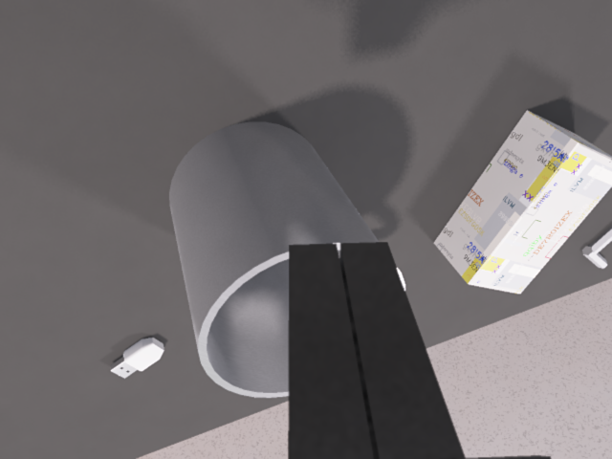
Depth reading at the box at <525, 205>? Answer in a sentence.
From the lens, the box at <525, 205> is about 27.8cm away.
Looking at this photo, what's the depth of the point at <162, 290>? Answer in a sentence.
Along the camera's viewing axis, the point at <162, 290> is 28.4cm out.
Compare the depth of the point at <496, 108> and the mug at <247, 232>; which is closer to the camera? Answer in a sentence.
Out of the point at <496, 108> and the mug at <247, 232>, closest to the camera is the mug at <247, 232>.
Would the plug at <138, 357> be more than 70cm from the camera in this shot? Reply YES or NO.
NO
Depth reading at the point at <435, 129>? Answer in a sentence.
Seen from the camera, the point at <435, 129> lies at a depth of 27.7cm.
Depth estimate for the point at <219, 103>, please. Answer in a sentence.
The range from the camera to the point at <219, 103> is 22.8cm.
